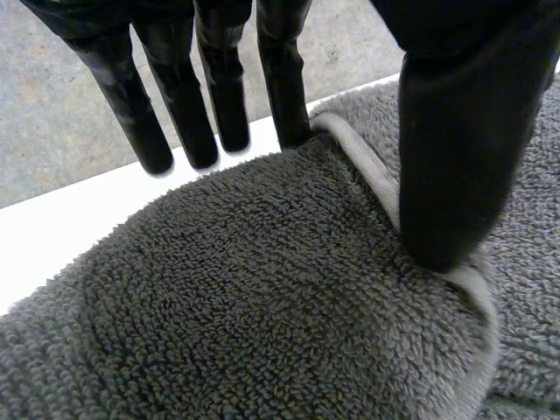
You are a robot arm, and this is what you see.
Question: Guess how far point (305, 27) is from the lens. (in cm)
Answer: 64.7 cm.

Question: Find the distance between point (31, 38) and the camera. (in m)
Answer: 0.495 m.

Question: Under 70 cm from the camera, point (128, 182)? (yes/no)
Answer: Yes.

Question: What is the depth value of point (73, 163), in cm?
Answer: 56.5 cm.

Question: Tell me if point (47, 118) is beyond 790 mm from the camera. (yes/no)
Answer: No.

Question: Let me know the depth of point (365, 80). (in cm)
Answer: 73.1 cm.

